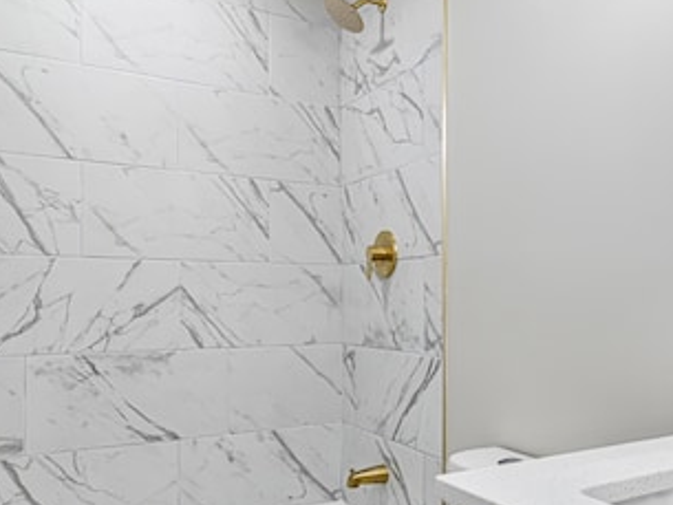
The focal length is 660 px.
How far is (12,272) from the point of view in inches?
86.8

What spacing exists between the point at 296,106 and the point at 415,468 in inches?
55.7

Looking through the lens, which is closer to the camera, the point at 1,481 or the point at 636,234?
the point at 636,234

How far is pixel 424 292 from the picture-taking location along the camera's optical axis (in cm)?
211

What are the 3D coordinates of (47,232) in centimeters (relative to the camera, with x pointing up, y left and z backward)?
(5, 89, -225)

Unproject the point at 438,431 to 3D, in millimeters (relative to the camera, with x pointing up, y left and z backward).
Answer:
(-561, -323, -2020)

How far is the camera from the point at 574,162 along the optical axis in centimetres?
152

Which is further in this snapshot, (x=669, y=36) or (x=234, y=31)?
(x=234, y=31)

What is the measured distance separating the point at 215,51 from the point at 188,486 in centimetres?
153

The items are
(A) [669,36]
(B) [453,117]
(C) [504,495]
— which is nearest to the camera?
(C) [504,495]

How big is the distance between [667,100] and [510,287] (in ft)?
2.07

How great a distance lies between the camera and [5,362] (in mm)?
2174

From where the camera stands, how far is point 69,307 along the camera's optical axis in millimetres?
2258

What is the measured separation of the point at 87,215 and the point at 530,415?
1546 millimetres

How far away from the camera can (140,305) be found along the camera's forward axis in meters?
2.34

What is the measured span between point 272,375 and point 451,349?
813 millimetres

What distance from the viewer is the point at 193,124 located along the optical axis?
2.46 meters

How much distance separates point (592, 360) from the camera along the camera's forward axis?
144 centimetres

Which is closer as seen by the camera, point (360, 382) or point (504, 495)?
point (504, 495)

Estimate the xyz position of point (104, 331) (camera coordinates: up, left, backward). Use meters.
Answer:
(-0.27, 0.74, -2.29)

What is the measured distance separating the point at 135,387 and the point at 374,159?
1.13 m

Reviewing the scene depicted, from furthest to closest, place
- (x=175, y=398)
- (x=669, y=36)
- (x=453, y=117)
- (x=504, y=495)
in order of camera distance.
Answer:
1. (x=175, y=398)
2. (x=453, y=117)
3. (x=669, y=36)
4. (x=504, y=495)

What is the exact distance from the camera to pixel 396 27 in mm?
2337
